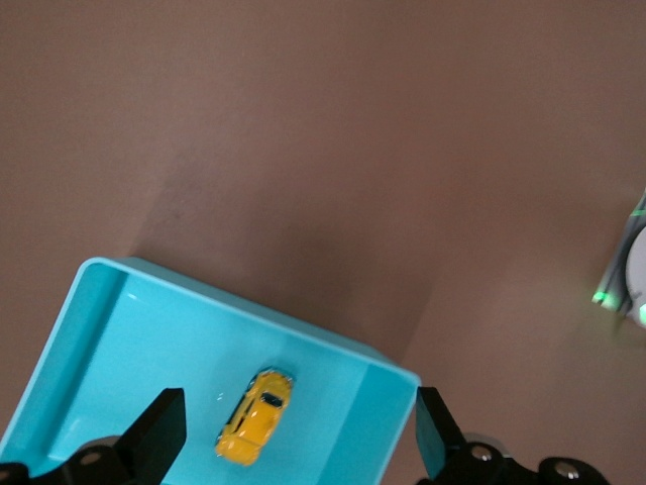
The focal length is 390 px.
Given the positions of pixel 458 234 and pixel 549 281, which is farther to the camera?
pixel 549 281

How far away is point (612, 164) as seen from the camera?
53.9 cm

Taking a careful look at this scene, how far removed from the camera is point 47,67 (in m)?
0.37

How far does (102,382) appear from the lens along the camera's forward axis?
405 mm

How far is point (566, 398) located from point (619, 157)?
0.35m

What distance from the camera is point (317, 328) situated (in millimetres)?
436

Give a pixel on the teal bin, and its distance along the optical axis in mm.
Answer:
[102,303], 378 mm

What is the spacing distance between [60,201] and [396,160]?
359mm

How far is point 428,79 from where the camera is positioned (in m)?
0.46

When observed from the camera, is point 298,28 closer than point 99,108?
No

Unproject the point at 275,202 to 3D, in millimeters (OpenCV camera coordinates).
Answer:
(-56, -49, 432)

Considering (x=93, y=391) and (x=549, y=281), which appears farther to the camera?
(x=549, y=281)

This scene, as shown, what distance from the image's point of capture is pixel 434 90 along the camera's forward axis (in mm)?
466

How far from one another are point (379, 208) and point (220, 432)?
310mm

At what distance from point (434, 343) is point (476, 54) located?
14.22 inches

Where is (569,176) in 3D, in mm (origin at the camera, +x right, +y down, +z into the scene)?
(329, -95, 523)

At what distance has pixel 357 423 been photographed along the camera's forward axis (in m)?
0.45

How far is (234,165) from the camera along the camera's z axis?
41.9cm
